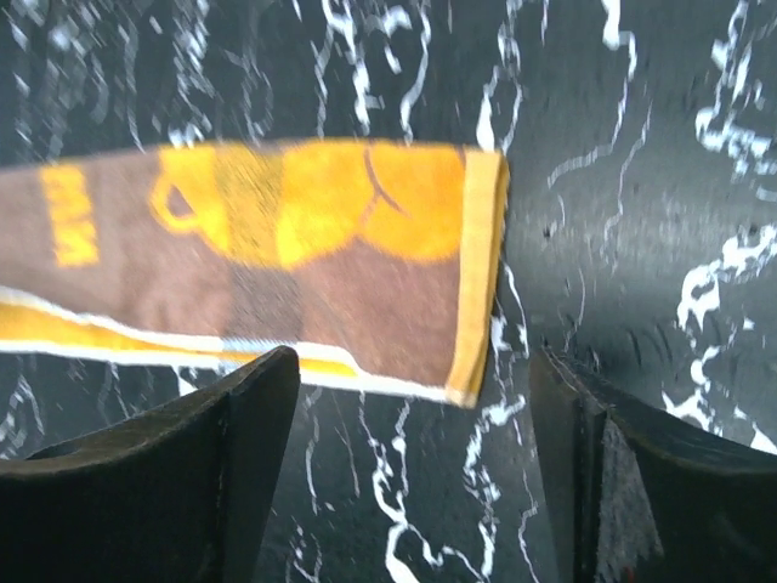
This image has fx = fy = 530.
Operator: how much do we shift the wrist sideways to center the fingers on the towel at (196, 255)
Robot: left by 13.4 centimeters
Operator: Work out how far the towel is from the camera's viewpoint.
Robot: approx. 30.8 centimeters
